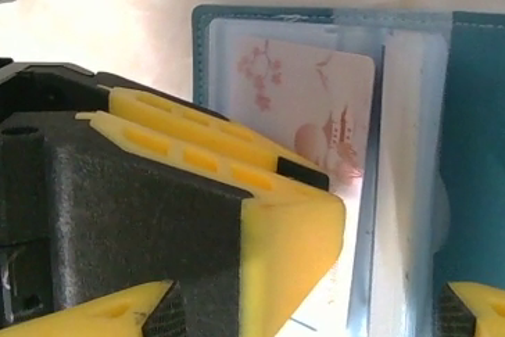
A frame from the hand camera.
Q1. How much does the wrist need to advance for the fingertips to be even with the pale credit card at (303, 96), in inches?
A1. Something like 3.2 inches.

